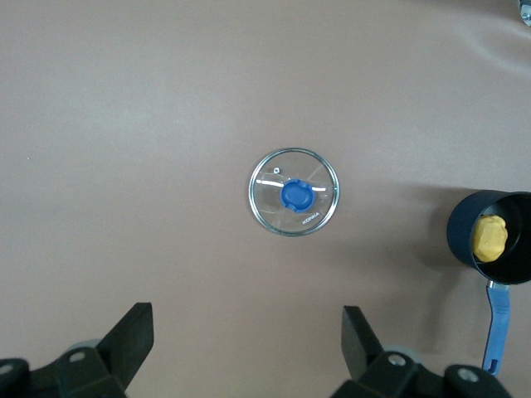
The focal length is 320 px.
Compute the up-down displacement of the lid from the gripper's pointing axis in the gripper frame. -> Move 4.5 cm up.
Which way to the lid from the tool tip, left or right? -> It's right for the lid.
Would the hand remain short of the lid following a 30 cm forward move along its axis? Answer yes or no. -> yes
